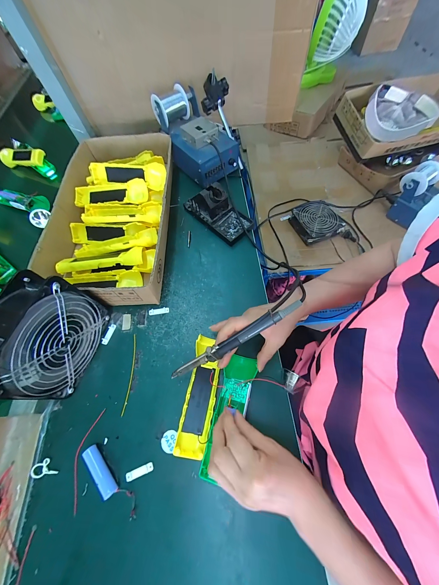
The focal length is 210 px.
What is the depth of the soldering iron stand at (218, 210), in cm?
45.8
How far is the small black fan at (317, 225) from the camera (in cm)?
66.4
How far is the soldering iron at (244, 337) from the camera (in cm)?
29.1
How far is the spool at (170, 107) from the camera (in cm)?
51.8
